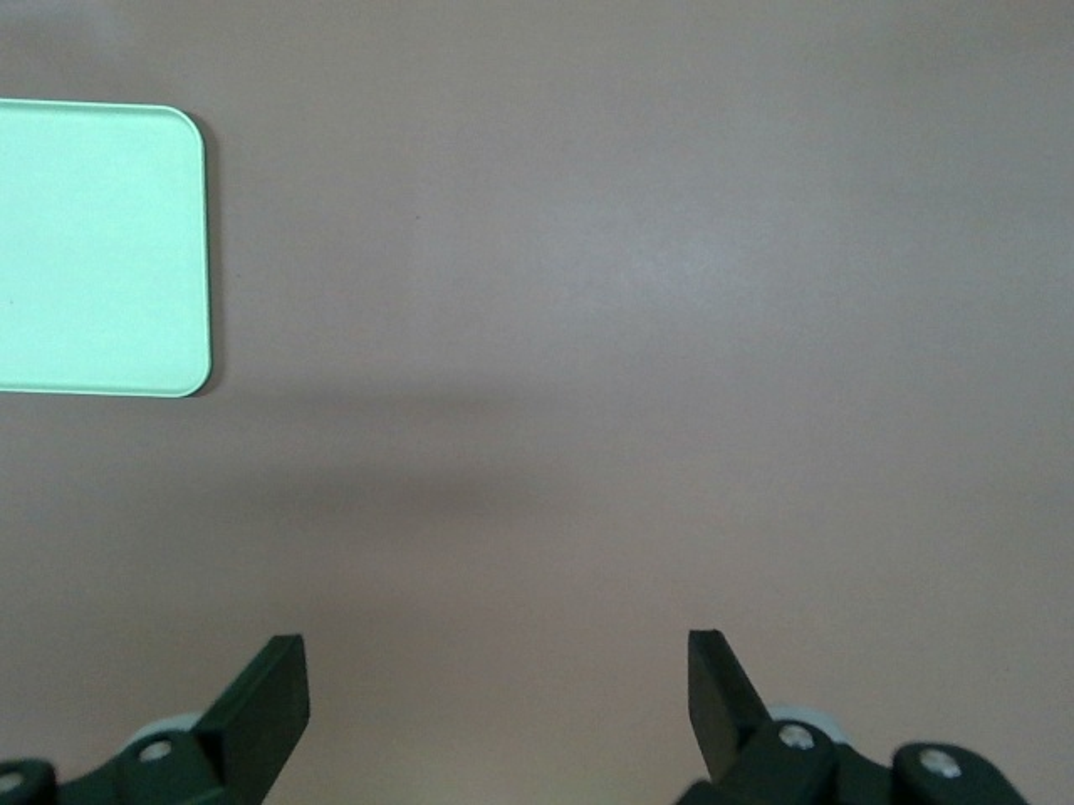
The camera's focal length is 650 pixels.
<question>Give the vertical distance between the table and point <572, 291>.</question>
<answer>~0.0 inches</answer>
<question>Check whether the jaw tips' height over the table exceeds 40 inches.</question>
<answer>no</answer>
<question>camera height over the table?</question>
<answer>~24.5 inches</answer>
